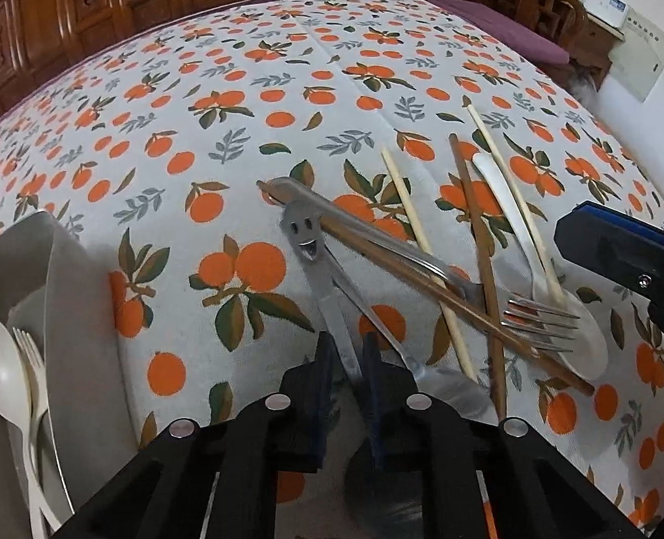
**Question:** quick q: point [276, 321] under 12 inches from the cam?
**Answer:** yes

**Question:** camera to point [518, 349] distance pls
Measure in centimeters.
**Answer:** 12.5

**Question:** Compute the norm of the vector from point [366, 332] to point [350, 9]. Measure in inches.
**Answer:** 19.2

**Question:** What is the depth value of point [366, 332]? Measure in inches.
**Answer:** 4.7

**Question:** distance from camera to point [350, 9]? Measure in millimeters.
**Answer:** 360

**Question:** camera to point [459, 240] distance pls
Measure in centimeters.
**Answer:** 15.7

